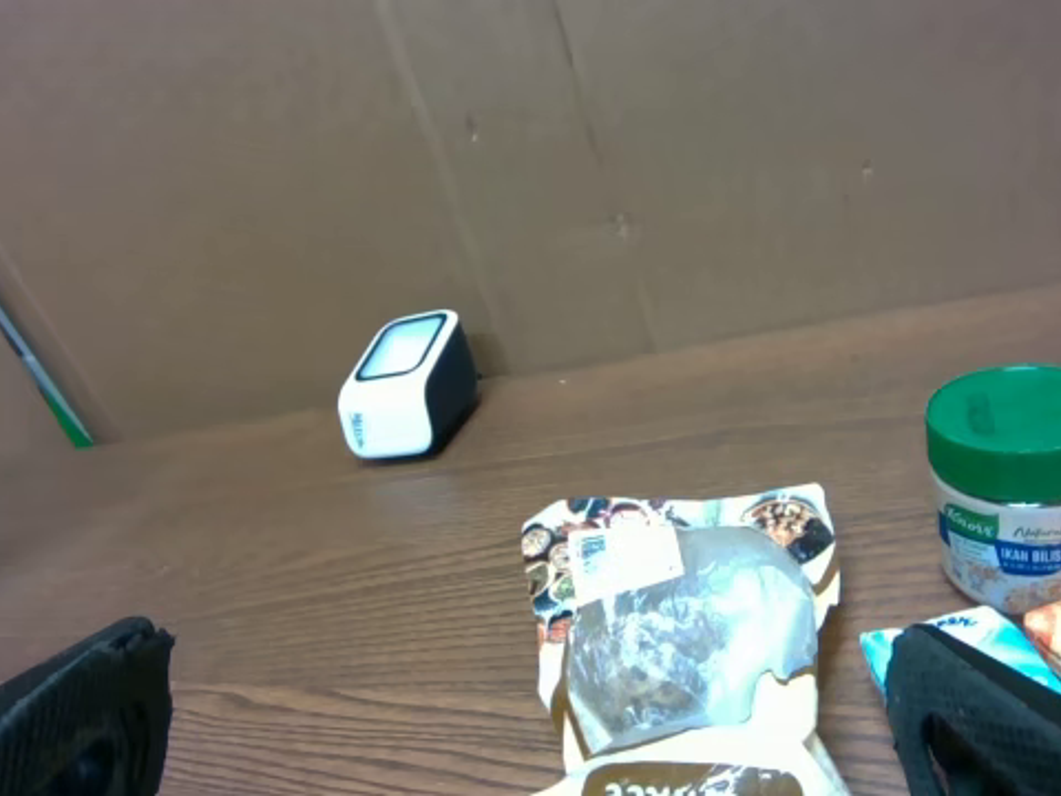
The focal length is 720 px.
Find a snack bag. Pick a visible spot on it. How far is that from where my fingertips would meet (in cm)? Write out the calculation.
Where the fingertips would meet: at (544, 658), depth ≈ 9.5 cm
Snack bag: at (681, 587), depth ≈ 29.4 cm
Forward = object depth − fingertip depth = 29.4 − 9.5 = 19.9 cm
Right of the fingertips ≈ 5.6 cm
Down from the fingertips ≈ 4.4 cm
Total distance = √(forward² + right² + down²) = √(19.9² + 5.6² + 4.4²) = 21.1 cm
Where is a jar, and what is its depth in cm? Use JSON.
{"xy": [1026, 421], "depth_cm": 26.8}
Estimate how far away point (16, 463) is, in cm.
99.7
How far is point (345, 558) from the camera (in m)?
0.501
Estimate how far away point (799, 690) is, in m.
0.246
